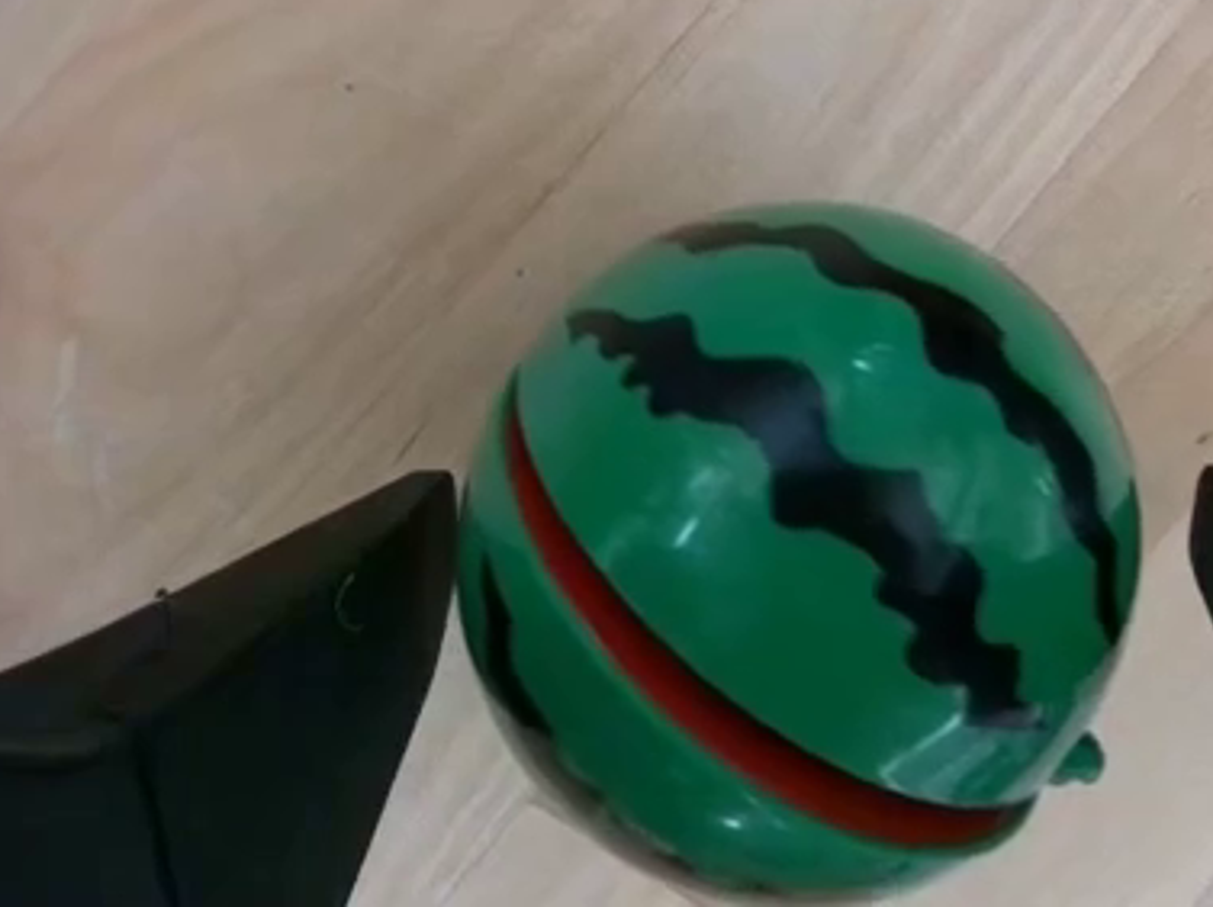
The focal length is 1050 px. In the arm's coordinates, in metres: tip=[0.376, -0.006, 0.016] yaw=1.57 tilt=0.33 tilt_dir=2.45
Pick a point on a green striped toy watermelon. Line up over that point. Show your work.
Green striped toy watermelon: at (799, 532)
Where the gripper would land: (820, 510)
Offset right in the image ≈ -0.011 m
Offset up in the image ≈ 0.007 m (measured in the arm's xy plane; from this camera angle, the point appears below the landing spot)
Image right, in the arm's axes = (cos(yaw), sin(yaw)) = (cos(1.57), sin(1.57)) = (0.001, 1.000)
Image up, in the arm's axes = (-sin(yaw), cos(yaw)) = (-1.000, 0.001)
Move = offset right * image right + offset up * image up = -0.011 * (0.001, 1.000) + 0.007 * (-1.000, 0.001) = (-0.007, -0.011) m
New position = tip + move = (0.376, -0.006) + (-0.007, -0.011) = (0.369, -0.017) m
Length of the move = sqrt((-0.007)^2 + (-0.011)^2) = 0.013 m
Already lined up (within 0.02 m)? 0.013 < 0.02, so yes
